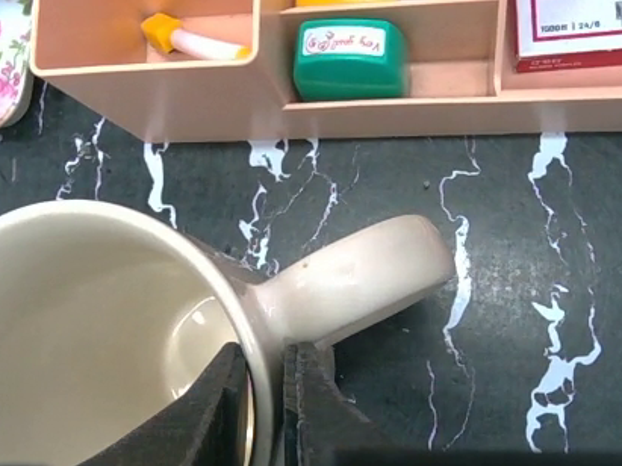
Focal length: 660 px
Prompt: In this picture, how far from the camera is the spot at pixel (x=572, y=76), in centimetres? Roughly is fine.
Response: It's 26 centimetres away.

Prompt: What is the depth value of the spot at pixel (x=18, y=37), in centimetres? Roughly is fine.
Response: Close to 34 centimetres.

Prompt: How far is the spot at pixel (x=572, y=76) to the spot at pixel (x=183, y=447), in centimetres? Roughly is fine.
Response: 23 centimetres

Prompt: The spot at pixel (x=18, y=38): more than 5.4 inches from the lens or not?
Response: Yes.

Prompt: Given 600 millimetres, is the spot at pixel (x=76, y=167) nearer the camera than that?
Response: Yes.

